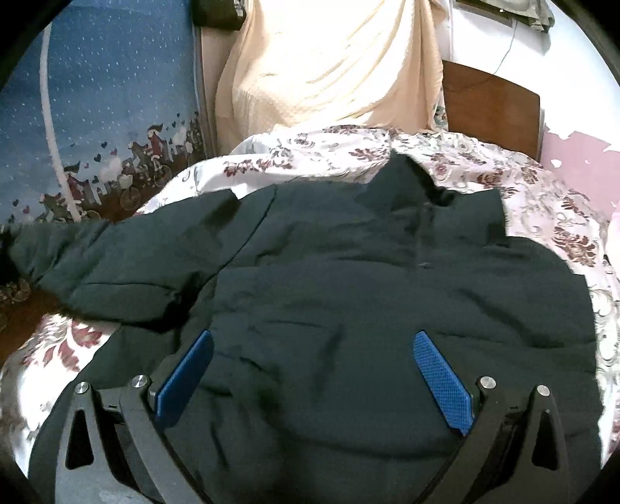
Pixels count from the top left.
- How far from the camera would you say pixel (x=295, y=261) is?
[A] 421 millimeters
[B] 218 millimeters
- B
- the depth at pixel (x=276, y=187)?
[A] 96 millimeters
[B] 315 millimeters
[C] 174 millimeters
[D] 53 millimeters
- B
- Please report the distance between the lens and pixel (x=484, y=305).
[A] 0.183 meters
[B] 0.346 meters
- A
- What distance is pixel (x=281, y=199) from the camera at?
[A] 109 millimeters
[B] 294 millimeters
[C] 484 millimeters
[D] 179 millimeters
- B
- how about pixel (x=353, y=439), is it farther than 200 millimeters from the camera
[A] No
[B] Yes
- A
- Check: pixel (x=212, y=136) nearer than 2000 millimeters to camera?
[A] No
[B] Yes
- B
